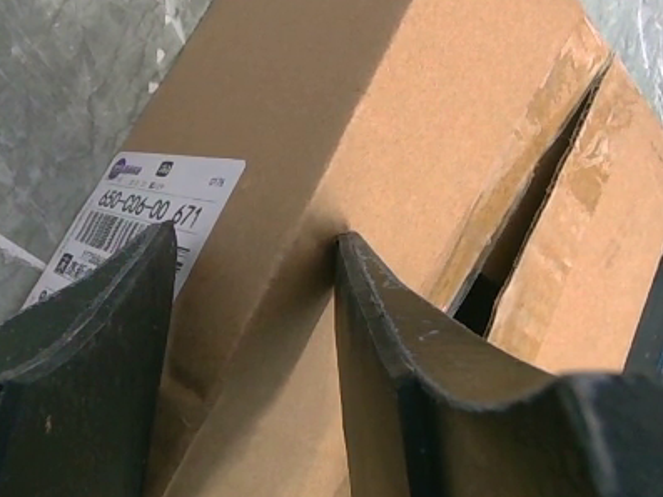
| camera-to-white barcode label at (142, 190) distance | 191mm |
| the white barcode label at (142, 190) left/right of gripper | left |
